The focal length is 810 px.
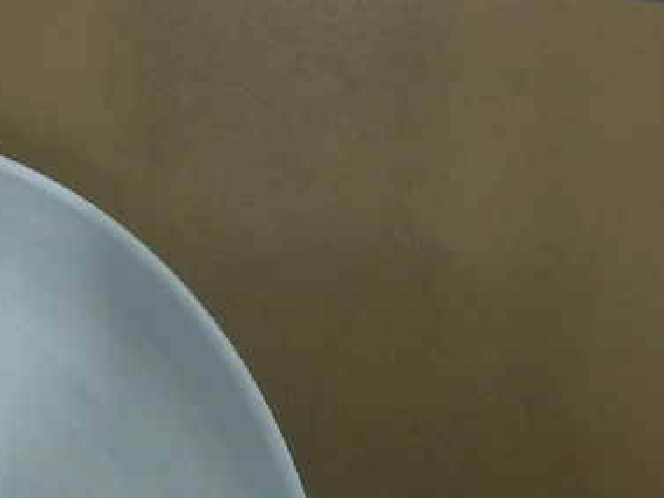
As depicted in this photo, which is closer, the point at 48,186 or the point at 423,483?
the point at 48,186

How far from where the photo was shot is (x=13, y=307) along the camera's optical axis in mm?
185

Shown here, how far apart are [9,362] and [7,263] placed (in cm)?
2.4

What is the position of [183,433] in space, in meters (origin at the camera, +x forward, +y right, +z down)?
(0.181, -0.034, 0.042)

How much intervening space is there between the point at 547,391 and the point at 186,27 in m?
0.133

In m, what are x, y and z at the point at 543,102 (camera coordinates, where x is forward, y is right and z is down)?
(0.221, 0.056, -0.039)

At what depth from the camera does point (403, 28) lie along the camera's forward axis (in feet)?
0.727

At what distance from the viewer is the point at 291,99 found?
0.704 feet

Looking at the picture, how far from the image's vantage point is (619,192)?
0.716ft

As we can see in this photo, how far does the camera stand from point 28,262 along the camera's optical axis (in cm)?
18.1

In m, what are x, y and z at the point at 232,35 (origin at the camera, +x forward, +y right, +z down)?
(0.216, -0.027, -0.058)

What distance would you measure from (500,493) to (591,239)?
68mm

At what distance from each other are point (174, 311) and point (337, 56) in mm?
86

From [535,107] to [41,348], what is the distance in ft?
0.462

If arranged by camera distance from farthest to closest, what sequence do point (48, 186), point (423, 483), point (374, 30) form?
point (374, 30), point (423, 483), point (48, 186)

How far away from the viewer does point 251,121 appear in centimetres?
21.2

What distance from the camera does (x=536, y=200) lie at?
0.707ft

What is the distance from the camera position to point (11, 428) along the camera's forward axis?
0.186m

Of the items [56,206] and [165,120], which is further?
[165,120]

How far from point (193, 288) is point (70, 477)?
0.175ft

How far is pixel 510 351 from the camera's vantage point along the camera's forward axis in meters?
0.207

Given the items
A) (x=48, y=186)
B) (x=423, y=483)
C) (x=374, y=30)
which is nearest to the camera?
(x=48, y=186)
